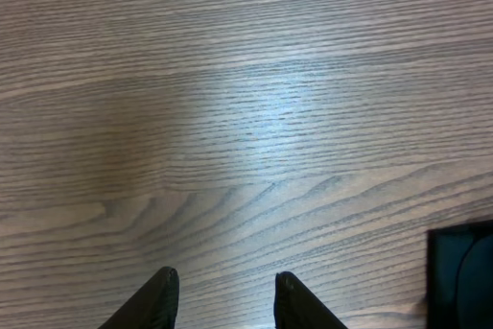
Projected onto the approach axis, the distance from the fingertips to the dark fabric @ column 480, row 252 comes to 13.8 centimeters.
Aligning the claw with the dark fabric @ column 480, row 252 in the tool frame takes 21.7 centimeters right and 10.6 centimeters down.
